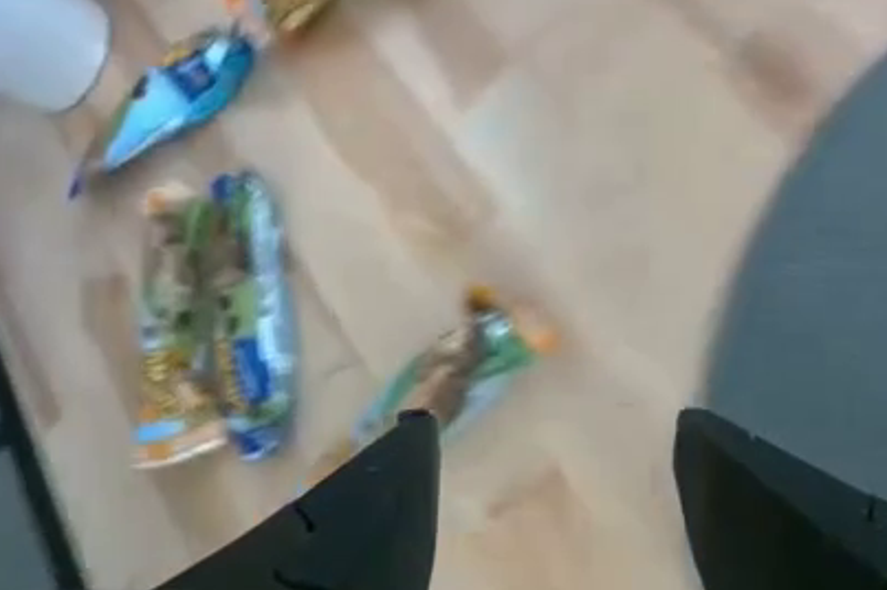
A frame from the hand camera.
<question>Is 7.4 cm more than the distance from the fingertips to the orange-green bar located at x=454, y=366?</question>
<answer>No</answer>
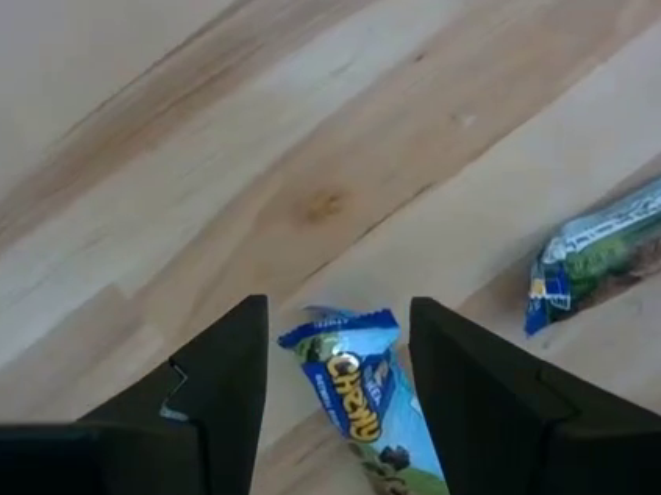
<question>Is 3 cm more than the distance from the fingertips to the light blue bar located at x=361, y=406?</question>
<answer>No</answer>
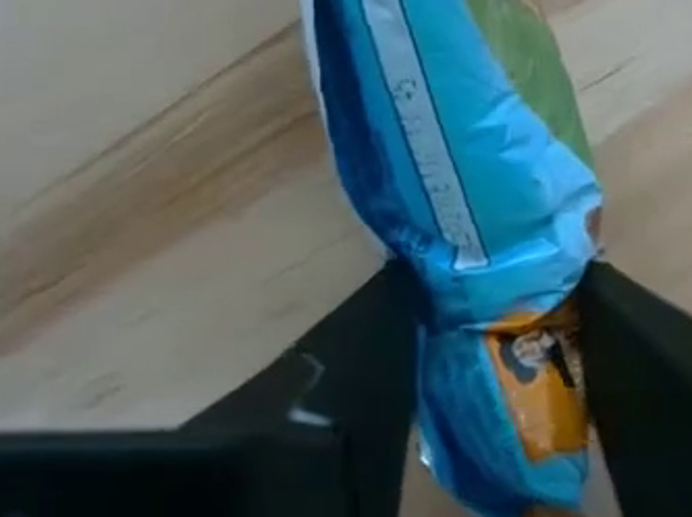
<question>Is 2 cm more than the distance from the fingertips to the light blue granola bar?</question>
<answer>No</answer>
